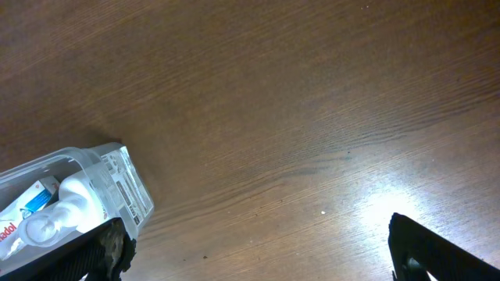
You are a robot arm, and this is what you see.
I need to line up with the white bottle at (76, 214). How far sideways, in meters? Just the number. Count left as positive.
0.167

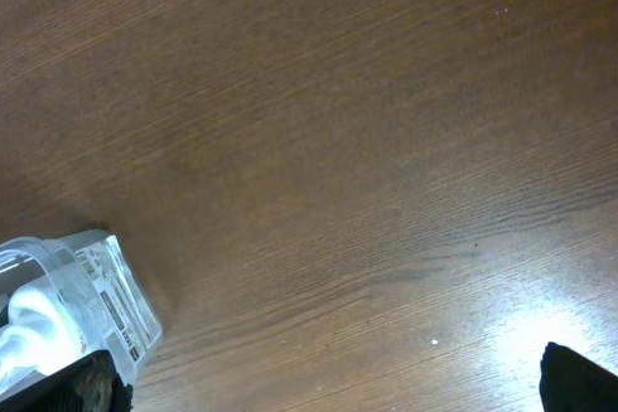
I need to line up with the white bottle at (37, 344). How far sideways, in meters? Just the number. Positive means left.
0.166

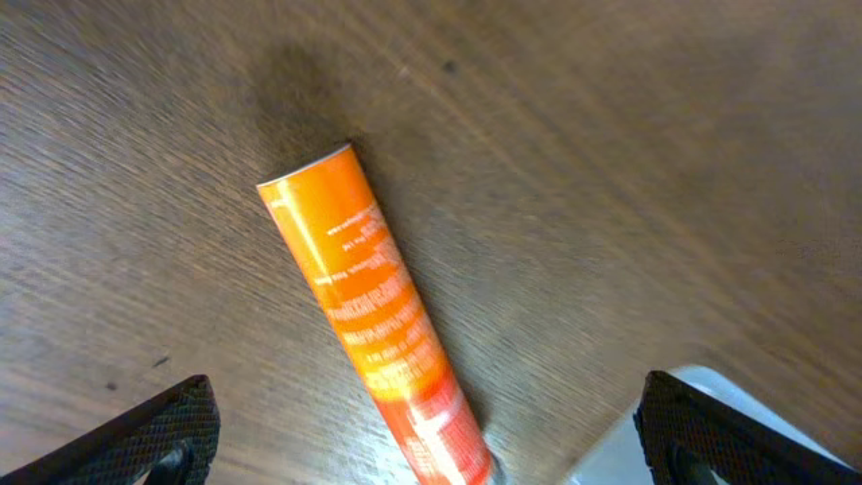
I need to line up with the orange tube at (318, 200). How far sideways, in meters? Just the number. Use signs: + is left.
0.029

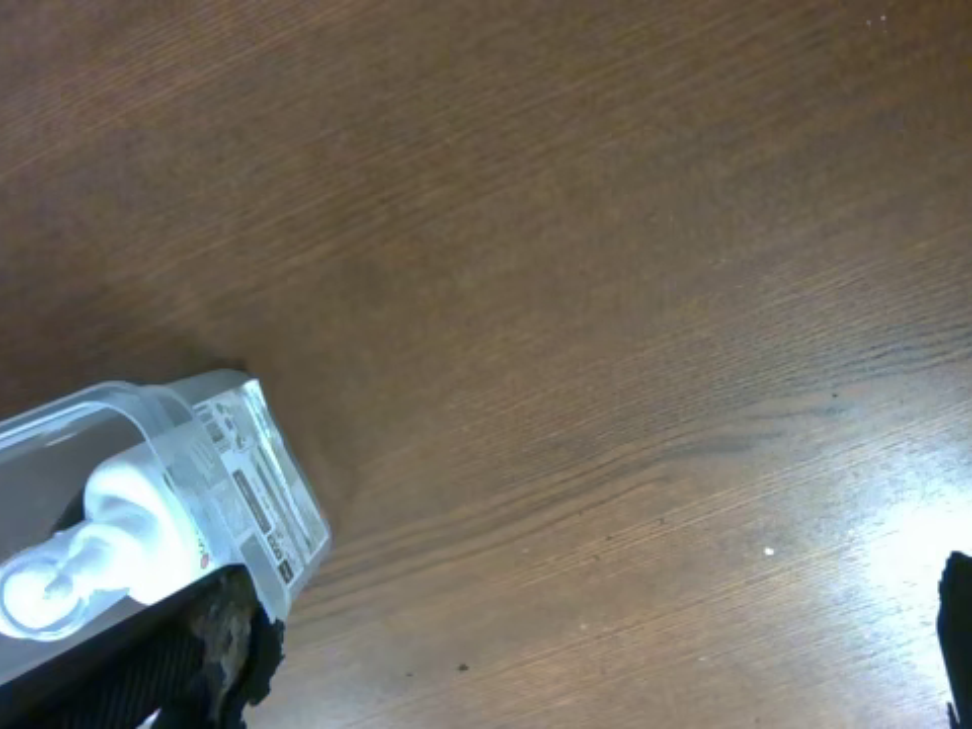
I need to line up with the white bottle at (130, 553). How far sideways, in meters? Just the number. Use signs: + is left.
0.167

